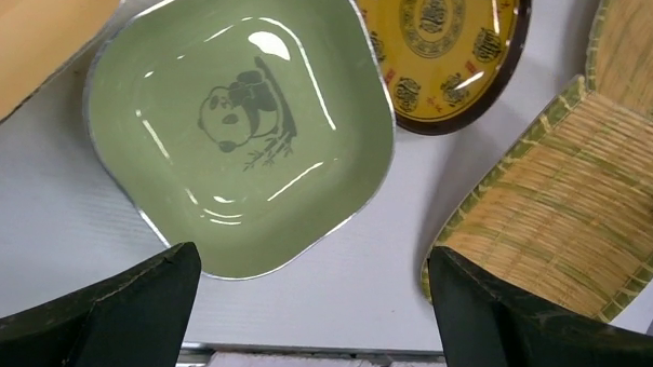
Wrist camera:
**Question:** Looking at the image, is the tan plate at pixel (43, 7) situated on the gripper's left or right?
**Answer:** left

**Question:** Is the pale green plate at pixel (240, 121) leftward or rightward of the gripper?
**Answer:** left

**Question:** Is the tan plate at pixel (43, 7) still farther away than 20 cm along the line the tool tip is pointing?
**Answer:** Nope.

**Question:** How far forward along the gripper's pointing direction does the pale green plate at pixel (240, 121) sit relative to the gripper's fingertips? I need it in cm. Round it. Number only.
**Answer:** 10

